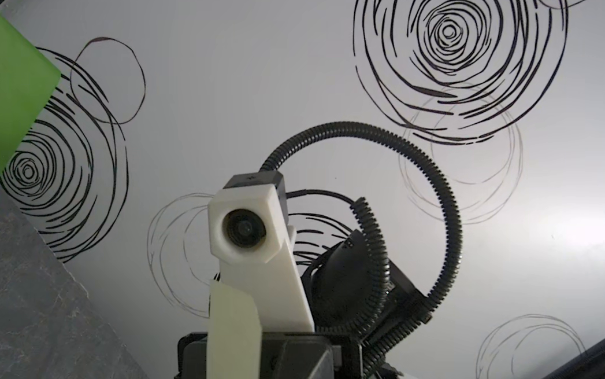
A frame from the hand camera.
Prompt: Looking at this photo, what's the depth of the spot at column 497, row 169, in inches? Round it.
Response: 28 inches

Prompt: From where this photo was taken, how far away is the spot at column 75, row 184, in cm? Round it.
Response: 59 centimeters

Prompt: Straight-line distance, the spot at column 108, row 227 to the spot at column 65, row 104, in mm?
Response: 190 millimeters

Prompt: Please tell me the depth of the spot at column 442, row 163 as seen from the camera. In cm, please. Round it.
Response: 68 centimeters

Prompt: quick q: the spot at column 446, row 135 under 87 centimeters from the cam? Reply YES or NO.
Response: YES

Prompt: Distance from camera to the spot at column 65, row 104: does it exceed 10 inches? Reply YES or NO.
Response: YES

